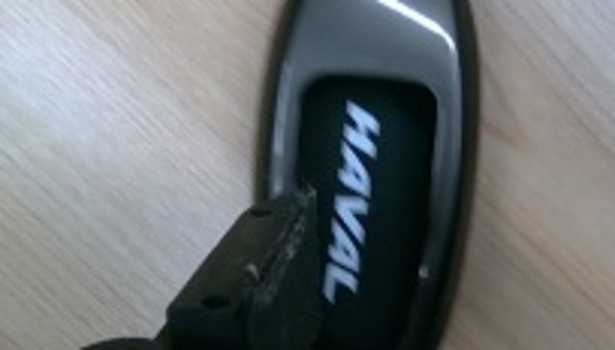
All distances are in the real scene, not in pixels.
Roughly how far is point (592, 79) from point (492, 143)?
0.024 m

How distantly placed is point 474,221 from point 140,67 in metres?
0.074

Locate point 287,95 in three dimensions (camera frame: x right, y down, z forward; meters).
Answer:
(-0.003, -0.014, 0.121)

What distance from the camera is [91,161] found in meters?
0.143

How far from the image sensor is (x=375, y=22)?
4.61 inches

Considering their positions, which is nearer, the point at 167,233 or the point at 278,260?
the point at 278,260

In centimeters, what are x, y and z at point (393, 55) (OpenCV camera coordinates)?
(1.6, -2.1, 11.7)

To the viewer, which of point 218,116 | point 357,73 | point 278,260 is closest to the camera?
point 278,260

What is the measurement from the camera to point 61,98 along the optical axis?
14.2 cm

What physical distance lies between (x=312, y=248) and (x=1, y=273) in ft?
0.255

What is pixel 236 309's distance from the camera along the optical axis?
7.2 cm

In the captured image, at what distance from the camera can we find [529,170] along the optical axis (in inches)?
5.17

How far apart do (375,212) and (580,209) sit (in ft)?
0.150

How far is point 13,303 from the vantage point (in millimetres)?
147

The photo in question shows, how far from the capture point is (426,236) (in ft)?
0.395

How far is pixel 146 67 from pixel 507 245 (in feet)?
0.268

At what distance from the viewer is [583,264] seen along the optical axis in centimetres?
13.1

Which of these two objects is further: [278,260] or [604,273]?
[604,273]

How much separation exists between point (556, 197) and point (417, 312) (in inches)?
1.52

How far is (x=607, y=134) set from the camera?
0.129 m

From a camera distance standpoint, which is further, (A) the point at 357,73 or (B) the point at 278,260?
(A) the point at 357,73

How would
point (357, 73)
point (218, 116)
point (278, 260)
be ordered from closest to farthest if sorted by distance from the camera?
point (278, 260) → point (357, 73) → point (218, 116)

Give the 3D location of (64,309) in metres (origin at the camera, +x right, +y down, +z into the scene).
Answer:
(-0.049, 0.028, 0.146)
